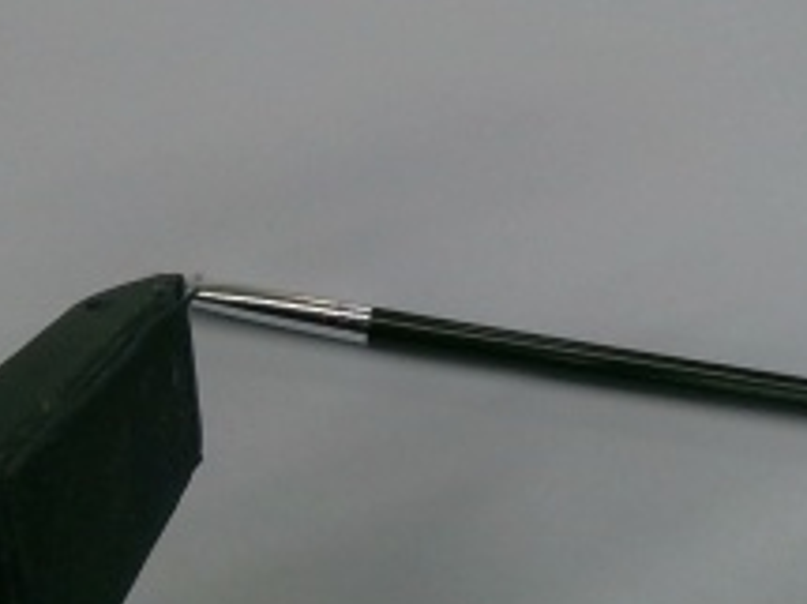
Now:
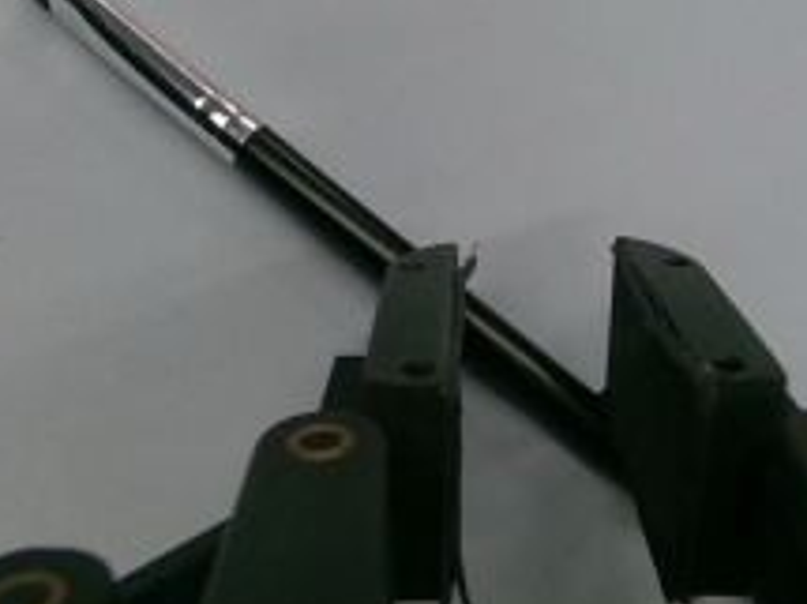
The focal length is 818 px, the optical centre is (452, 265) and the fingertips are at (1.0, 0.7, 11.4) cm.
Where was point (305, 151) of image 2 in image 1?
[418, 311]
